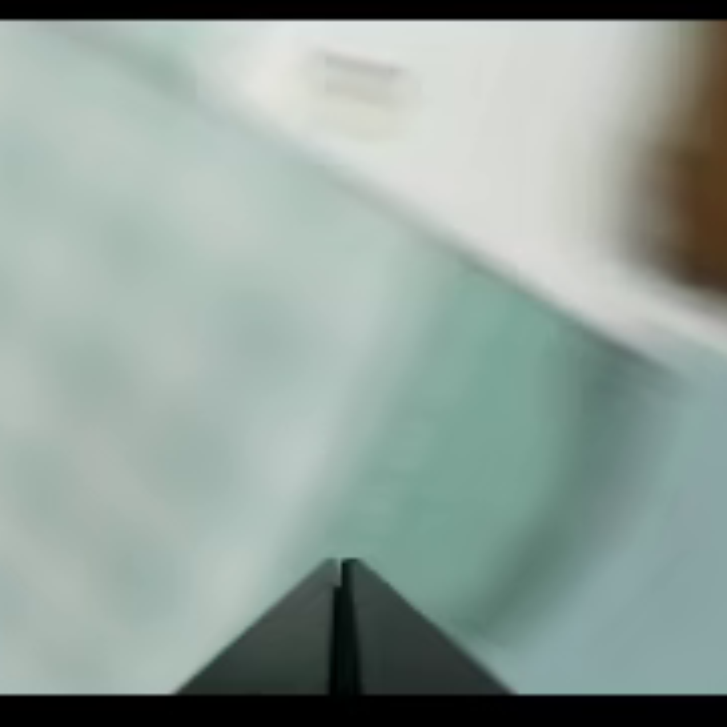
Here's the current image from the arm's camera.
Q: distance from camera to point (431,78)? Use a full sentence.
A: Relative to the camera, point (431,78) sits at a depth of 42.6cm.
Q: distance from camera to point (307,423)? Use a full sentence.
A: Relative to the camera, point (307,423) sits at a depth of 45.1cm.
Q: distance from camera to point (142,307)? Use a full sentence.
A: Relative to the camera, point (142,307) sits at a depth of 49.0cm.
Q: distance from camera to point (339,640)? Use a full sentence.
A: Relative to the camera, point (339,640) sits at a depth of 17.2cm.
